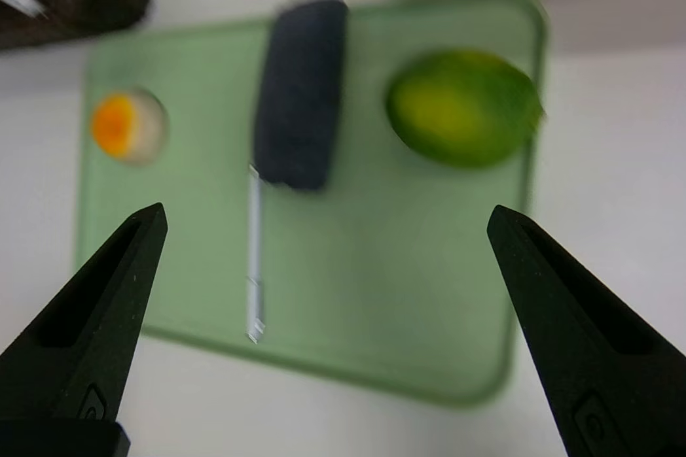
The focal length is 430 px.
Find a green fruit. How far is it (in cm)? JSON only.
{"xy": [464, 105], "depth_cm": 22.0}
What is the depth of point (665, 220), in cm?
24.8
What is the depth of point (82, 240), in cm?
41.4
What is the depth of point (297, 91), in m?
0.273
